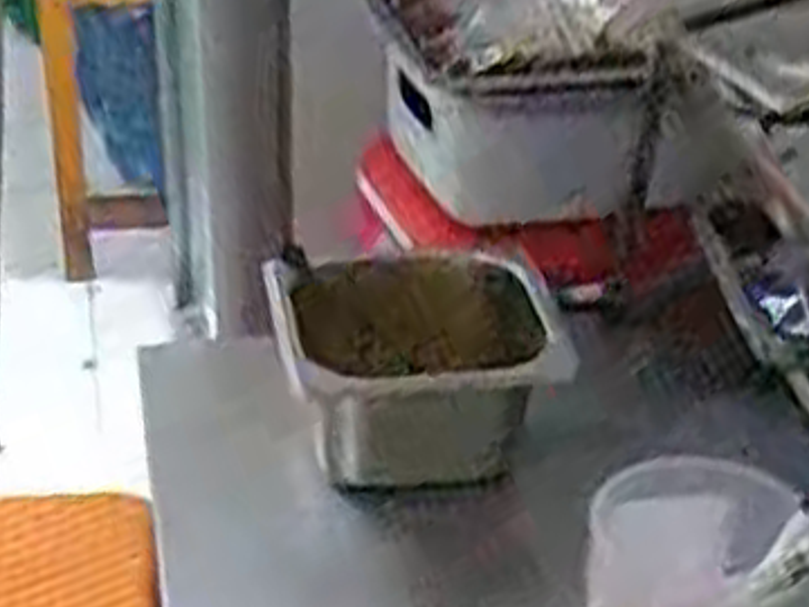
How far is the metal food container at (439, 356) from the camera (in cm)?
96.8
